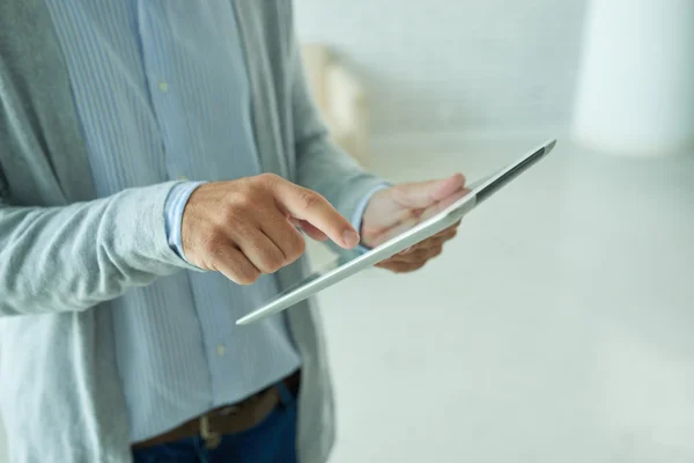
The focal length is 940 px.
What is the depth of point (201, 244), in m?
0.553
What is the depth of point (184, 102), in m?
0.706
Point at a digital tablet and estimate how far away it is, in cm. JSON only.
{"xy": [400, 240], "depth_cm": 53.6}
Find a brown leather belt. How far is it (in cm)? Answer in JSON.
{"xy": [227, 418], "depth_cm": 80.5}
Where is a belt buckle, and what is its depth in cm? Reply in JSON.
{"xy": [211, 433], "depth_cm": 79.4}
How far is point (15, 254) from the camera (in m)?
0.611
